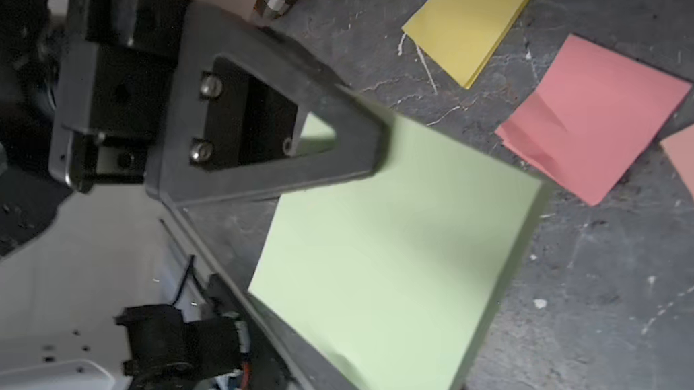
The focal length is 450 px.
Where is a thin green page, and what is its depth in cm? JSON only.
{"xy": [392, 257], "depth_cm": 14.1}
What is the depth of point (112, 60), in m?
0.150
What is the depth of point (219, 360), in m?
0.511
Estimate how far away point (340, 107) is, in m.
0.144
